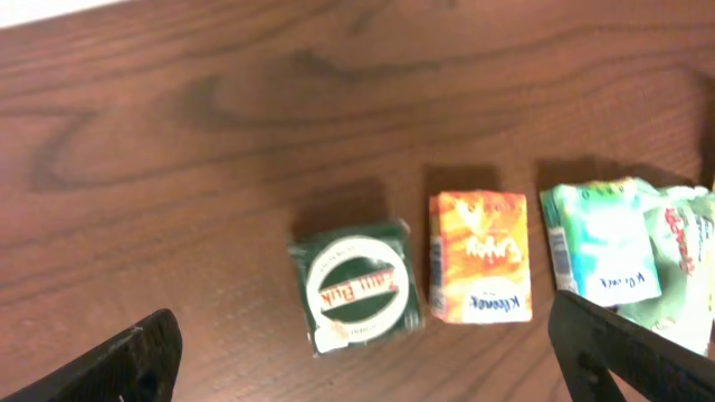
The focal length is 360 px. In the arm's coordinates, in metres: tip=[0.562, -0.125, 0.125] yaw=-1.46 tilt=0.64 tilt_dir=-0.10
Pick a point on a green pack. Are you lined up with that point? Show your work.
Green pack: pixel (355, 277)
Where the gripper would land if lowered straight down: (325, 299)
Error right in the picture ~ 0.016 m
Error up in the picture ~ 0.011 m
Picture right, in the arm's axes = (cos(yaw), sin(yaw)) = (cos(-1.46), sin(-1.46)) = (0.111, -0.994)
Picture up, in the arm's axes = (-sin(yaw), cos(yaw)) = (0.994, 0.111)
Move = error right * picture right + error up * picture up = 0.016 * (0.111, -0.994) + 0.011 * (0.994, 0.111) = (0.013, -0.015) m
New position = tip + move = (0.562, -0.125) + (0.013, -0.015) = (0.575, -0.140) m
Length of the move = sqrt(0.013**2 + (-0.015)**2) = 0.01985 m
Lined up (within 0.02 m)? 0.01985 < 0.02, so yes
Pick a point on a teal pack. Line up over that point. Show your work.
Teal pack: pixel (601, 252)
Where the gripper would land if lowered straight down: (325, 299)
Error right in the picture ~ 0.171 m
Error up in the picture ~ 0.026 m
Picture right, in the arm's axes = (cos(yaw), sin(yaw)) = (cos(-1.46), sin(-1.46)) = (0.111, -0.994)
Picture up, in the arm's axes = (-sin(yaw), cos(yaw)) = (0.994, 0.111)
Move = error right * picture right + error up * picture up = 0.171 * (0.111, -0.994) + 0.026 * (0.994, 0.111) = (0.045, -0.167) m
New position = tip + move = (0.562, -0.125) + (0.045, -0.167) = (0.607, -0.292) m
Length of the move = sqrt(0.045**2 + (-0.167)**2) = 0.173 m
Lined up before the move (within 0.02 m)? 0.173 >= 0.02, so no
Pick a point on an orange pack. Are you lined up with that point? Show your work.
Orange pack: pixel (480, 289)
Where the gripper would land if lowered straight down: (325, 299)
Error right in the picture ~ 0.092 m
Error up in the picture ~ 0.005 m
Picture right, in the arm's axes = (cos(yaw), sin(yaw)) = (cos(-1.46), sin(-1.46)) = (0.111, -0.994)
Picture up, in the arm's axes = (-sin(yaw), cos(yaw)) = (0.994, 0.111)
Move = error right * picture right + error up * picture up = 0.092 * (0.111, -0.994) + 0.005 * (0.994, 0.111) = (0.015, -0.091) m
New position = tip + move = (0.562, -0.125) + (0.015, -0.091) = (0.577, -0.216) m
Length of the move = sqrt(0.015**2 + (-0.091)**2) = 0.092 m
Lined up (within 0.02 m)? 0.092 >= 0.02, so no
